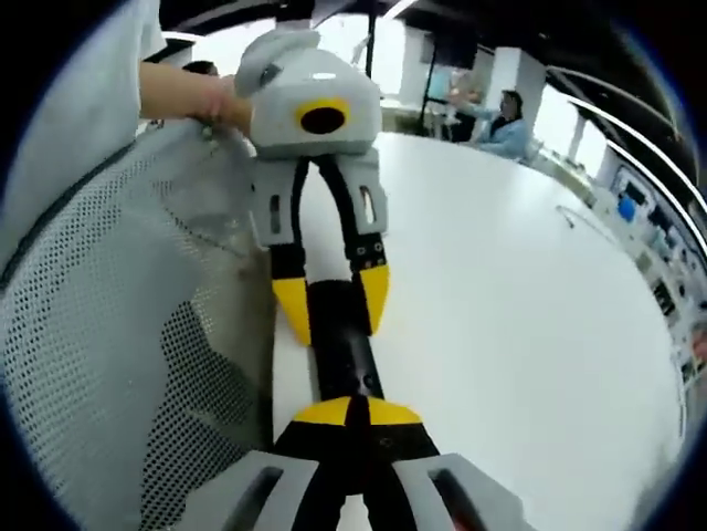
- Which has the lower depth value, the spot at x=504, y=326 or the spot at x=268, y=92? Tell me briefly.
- It's the spot at x=268, y=92.
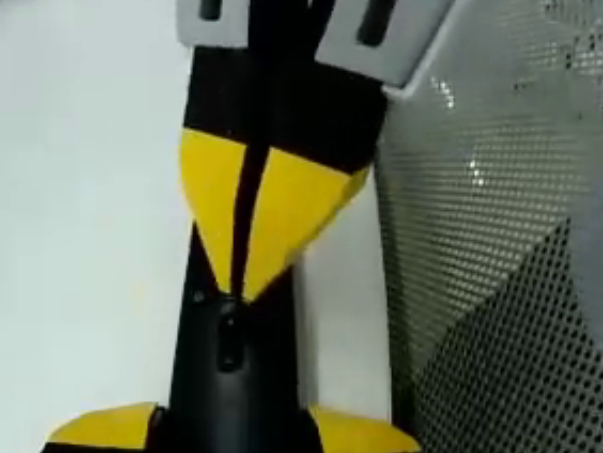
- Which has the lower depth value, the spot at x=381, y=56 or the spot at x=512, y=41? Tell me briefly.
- It's the spot at x=381, y=56.
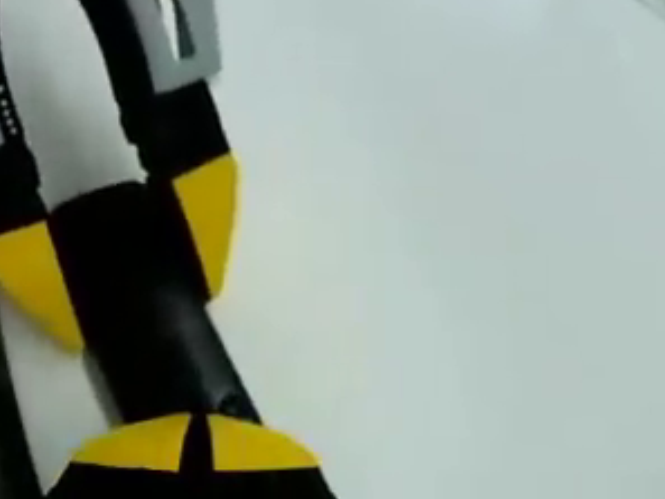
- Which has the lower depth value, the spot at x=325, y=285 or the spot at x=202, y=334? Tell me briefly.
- It's the spot at x=202, y=334.
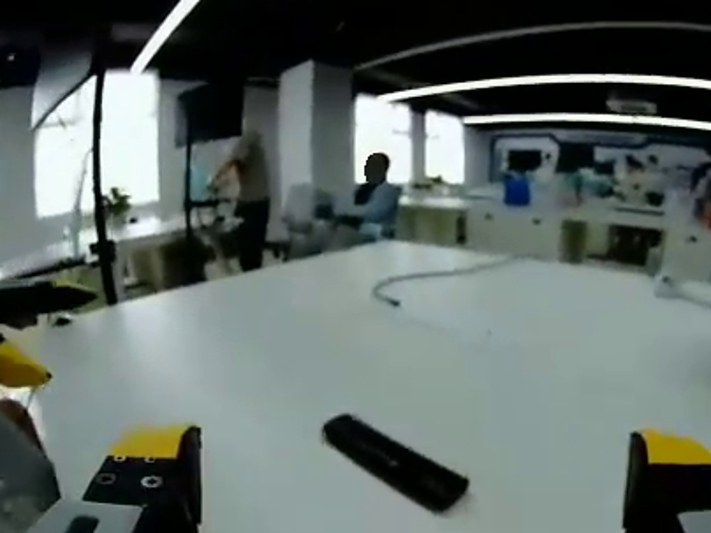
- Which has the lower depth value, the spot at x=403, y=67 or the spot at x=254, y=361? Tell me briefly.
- It's the spot at x=254, y=361.
